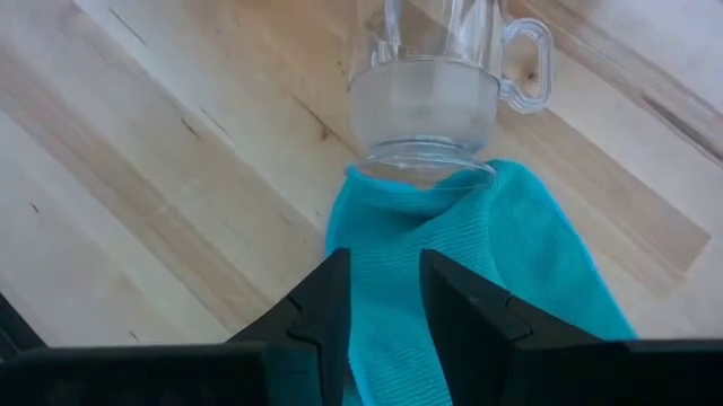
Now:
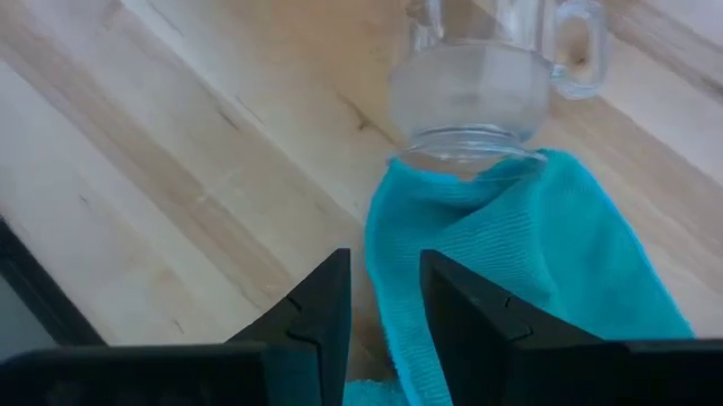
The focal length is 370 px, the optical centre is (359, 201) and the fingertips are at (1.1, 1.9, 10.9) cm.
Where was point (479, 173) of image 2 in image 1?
[436, 182]
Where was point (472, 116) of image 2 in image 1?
[425, 129]
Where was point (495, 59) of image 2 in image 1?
[445, 75]
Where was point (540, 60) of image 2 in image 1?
[487, 76]
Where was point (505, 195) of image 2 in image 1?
[459, 204]
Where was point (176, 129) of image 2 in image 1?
[137, 138]
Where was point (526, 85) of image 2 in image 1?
[475, 100]
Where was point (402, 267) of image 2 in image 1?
[361, 275]
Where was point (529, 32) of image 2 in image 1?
[477, 48]
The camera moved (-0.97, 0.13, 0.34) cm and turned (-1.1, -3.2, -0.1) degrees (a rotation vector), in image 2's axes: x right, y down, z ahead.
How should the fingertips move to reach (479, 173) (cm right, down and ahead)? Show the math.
Same point in image 1: (436, 182)
Lens distortion: small
With the camera's turn undone = (436, 182) rotated by (1.1, 3.2, 0.1) degrees = (458, 175)
Shift in x = 458 - 479 = -21 px
Pixels from centre = 458 - 359 = 99 px
Depth = (focal length · move right - pixels from centre · move ahead) / shift = (370 · (-0.97) - 99 · 0.34) / (-21) = (-358.9 - 33.66) / (-21) = -392.56 / (-21) = 18.7 cm
Right of the camera = (x - centre x) · depth / focal length = (479 - 359) · 18.7 / 370 = 6.1 cm
Down from the camera = (y - centre y) · depth / focal length = (173 - 201) · 18.7 / 370 = -1.4 cm
From the fingertips = (right, down, depth) - fingertips = (6.1, -1.4, 18.7) - (1.1, 1.9, 10.9) = (5.0, -3.3, 7.8) cm
Between the fingers? no
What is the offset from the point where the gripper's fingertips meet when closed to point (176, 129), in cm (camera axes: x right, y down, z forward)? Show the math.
Same point in image 1: (137, 138)
Lens distortion: small, but the parallax is too slight for a reliable depth
Estimated depth ≈ 21.1 cm
Right of the camera = (x - centre x) · depth / focal length = (176 - 359) · 21.1 / 370 = -10.4 cm
Down from the camera = (y - centre y) · depth / focal length = (129 - 201) · 21.1 / 370 = -4.1 cm
From the fingertips = (right, down, depth) - fingertips = (-10.4, -4.1, 21.1) - (1.1, 1.9, 10.9) = (-11.5, -6.0, 10.2) cm
Between the fingers? no
